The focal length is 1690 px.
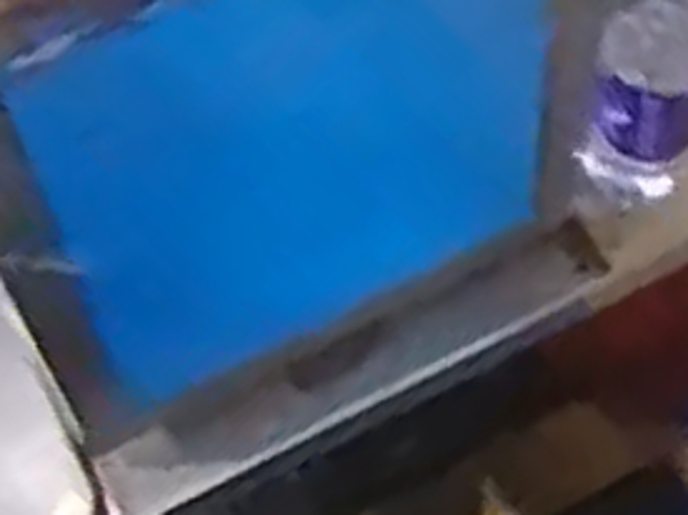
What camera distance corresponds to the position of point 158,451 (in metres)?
0.933

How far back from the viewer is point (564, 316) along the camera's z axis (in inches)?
38.19

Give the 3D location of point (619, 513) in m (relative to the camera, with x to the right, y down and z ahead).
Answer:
(0.239, 0.222, 1.483)

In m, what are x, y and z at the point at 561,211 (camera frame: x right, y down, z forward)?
(0.121, -0.026, 0.937)

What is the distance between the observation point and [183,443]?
3.071 feet

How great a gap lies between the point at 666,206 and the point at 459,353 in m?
0.148

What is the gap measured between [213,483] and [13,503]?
0.107 metres

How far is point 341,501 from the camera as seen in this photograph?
4.799ft

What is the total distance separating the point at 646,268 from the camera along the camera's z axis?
97.3 cm

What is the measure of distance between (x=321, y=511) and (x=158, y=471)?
0.533 metres

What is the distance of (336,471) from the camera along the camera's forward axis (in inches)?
55.55

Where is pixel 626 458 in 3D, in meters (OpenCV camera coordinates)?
(0.247, 0.175, 1.487)

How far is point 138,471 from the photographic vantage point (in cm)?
93.3

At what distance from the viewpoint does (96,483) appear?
3.049 feet

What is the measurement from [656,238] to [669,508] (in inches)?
22.24

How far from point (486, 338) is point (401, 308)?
5.1cm

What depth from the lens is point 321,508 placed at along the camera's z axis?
1441mm
